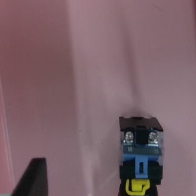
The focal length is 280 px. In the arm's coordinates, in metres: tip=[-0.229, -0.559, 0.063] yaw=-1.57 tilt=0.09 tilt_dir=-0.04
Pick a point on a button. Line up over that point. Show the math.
Button: pixel (140, 158)
Spot straight below the gripper: (127, 149)
Gap right in the image ≈ 0.009 m
Gap up in the image ≈ -0.007 m
Image right, in the arm's axes = (cos(yaw), sin(yaw)) = (cos(-1.57), sin(-1.57)) = (0.001, -1.000)
Image up, in the arm's axes = (-sin(yaw), cos(yaw)) = (1.000, 0.001)
Move = gap right * image right + gap up * image up = 0.009 * (0.001, -1.000) + (-0.007) * (1.000, 0.001) = (-0.007, -0.009) m
Target = tip + move = (-0.229, -0.559) + (-0.007, -0.009) = (-0.236, -0.568) m
Distance to move = sqrt((-0.007)^2 + (-0.009)^2) = 0.011 m
Lined up already (within 0.02 m)? 0.011 < 0.02, so yes
